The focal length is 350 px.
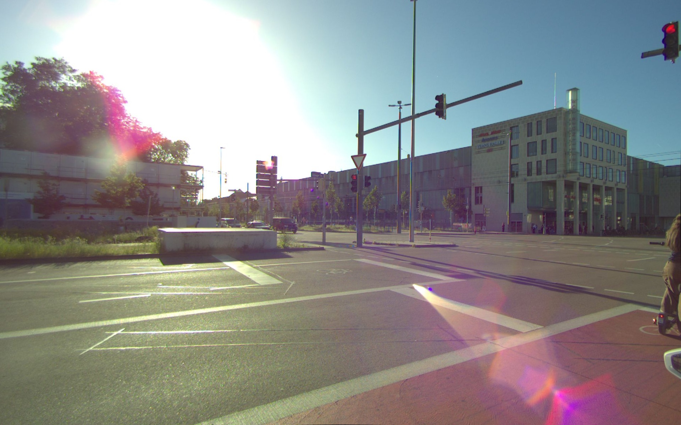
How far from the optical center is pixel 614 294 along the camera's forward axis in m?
6.77

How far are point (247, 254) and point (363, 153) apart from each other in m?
7.41

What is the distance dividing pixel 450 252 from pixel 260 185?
74.9 feet

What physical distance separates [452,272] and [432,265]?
1.14 m

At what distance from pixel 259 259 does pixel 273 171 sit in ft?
78.6

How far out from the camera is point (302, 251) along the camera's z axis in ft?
40.4

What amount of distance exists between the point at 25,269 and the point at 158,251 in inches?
136

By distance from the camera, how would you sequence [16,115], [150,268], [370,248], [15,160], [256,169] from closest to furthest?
[150,268]
[370,248]
[256,169]
[15,160]
[16,115]

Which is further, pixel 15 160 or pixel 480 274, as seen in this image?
pixel 15 160

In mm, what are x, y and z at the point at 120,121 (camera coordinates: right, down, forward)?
(-32109, -12995, 50345)

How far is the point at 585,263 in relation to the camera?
1124 centimetres

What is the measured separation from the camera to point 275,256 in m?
11.0

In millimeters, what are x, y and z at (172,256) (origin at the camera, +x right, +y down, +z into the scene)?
(-5243, 1235, 10741)

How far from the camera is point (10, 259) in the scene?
30.7ft

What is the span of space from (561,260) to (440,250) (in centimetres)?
432

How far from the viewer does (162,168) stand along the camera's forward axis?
4494 centimetres

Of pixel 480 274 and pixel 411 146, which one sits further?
pixel 411 146

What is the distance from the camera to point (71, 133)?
50.7 metres

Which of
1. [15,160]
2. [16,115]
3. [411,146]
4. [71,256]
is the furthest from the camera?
[16,115]

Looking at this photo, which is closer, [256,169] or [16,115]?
[256,169]

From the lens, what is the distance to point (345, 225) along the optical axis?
49243 mm

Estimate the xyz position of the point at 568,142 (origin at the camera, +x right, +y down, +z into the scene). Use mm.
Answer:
(38360, -11916, 59427)

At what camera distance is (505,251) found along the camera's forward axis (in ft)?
48.6
